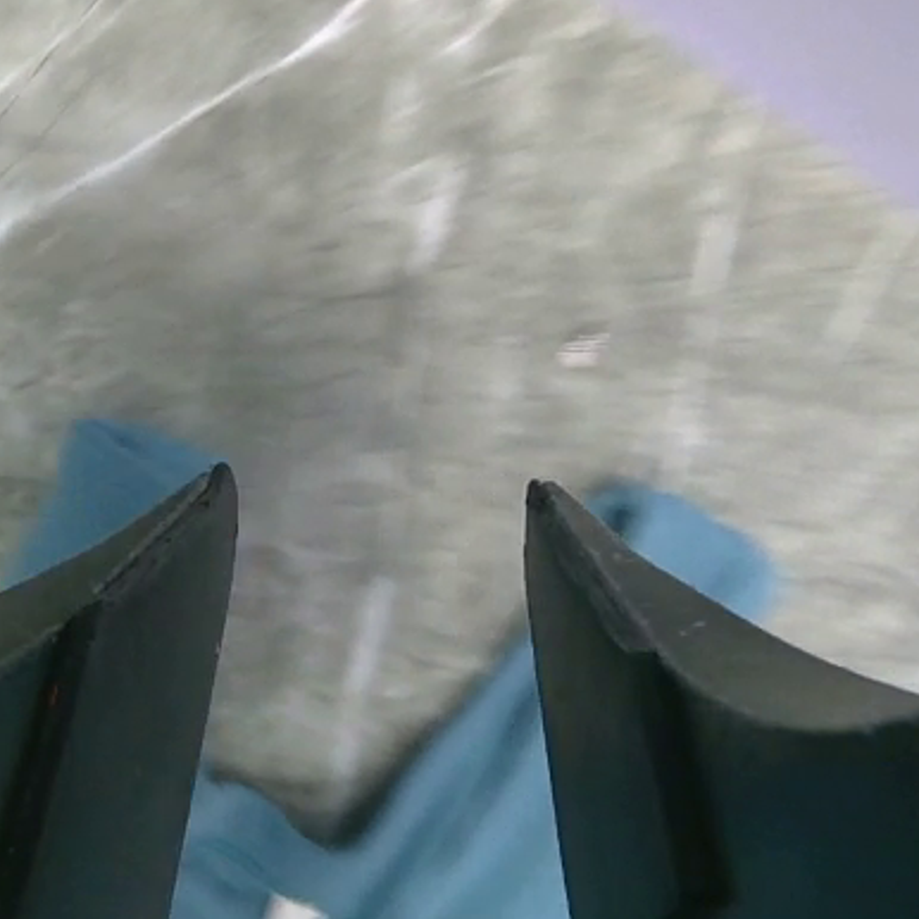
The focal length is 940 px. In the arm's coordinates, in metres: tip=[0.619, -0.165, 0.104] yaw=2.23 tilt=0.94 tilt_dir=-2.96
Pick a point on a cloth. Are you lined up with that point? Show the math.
Cloth: pixel (453, 867)
Going straight down, the gripper lands at: (214, 438)
Error right in the picture ≈ 0.070 m
Error up in the picture ≈ -0.127 m
Picture right, in the arm's axes = (cos(yaw), sin(yaw)) = (cos(2.23), sin(2.23)) = (-0.612, 0.790)
Picture up, in the arm's axes = (-sin(yaw), cos(yaw)) = (-0.790, -0.612)
Move = error right * picture right + error up * picture up = 0.070 * (-0.612, 0.790) + (-0.127) * (-0.790, -0.612) = (0.057, 0.133) m
Goal = tip + move = (0.619, -0.165) + (0.057, 0.133) = (0.676, -0.032) m
Distance to move = sqrt(0.057^2 + 0.133^2) = 0.145 m
Lined up (within 0.02 m)? 0.145 >= 0.02, so no
